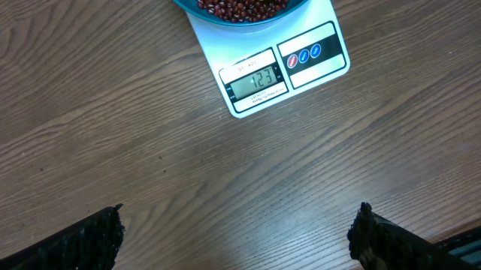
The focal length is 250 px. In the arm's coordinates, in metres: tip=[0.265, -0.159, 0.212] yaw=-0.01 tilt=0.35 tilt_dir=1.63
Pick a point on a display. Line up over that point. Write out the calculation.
Display: at (259, 79)
Where the gripper would land: (244, 144)
Offset right in the image ≈ 0.016 m
Offset up in the image ≈ 0.080 m
Image right, in the arm's axes = (cos(yaw), sin(yaw)) = (cos(-0.01), sin(-0.01)) = (1.000, -0.010)
Image up, in the arm's axes = (-sin(yaw), cos(yaw)) = (0.010, 1.000)
Move = offset right × image right + offset up × image up = 0.016 × (1.000, -0.010) + 0.080 × (0.010, 1.000) = (0.017, 0.080) m
Goal = tip + move = (0.265, -0.159) + (0.017, 0.080) = (0.282, -0.079) m
Distance to move = √(0.017² + 0.080²) = 0.082 m
Lined up already (within 0.02 m)? 0.082 ≥ 0.02, so no
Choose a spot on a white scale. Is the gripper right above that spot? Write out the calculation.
White scale: at (274, 58)
Where the gripper would land: (244, 144)
Offset right in the image ≈ 0.034 m
Offset up in the image ≈ 0.103 m
Image right, in the arm's axes = (cos(yaw), sin(yaw)) = (cos(-0.01), sin(-0.01)) = (1.000, -0.010)
Image up, in the arm's axes = (-sin(yaw), cos(yaw)) = (0.010, 1.000)
Move = offset right × image right + offset up × image up = 0.034 × (1.000, -0.010) + 0.103 × (0.010, 1.000) = (0.035, 0.103) m
Goal = tip + move = (0.265, -0.159) + (0.035, 0.103) = (0.300, -0.056) m
Distance to move = √(0.035² + 0.103²) = 0.109 m
Lined up (within 0.02 m)? 0.109 ≥ 0.02, so no
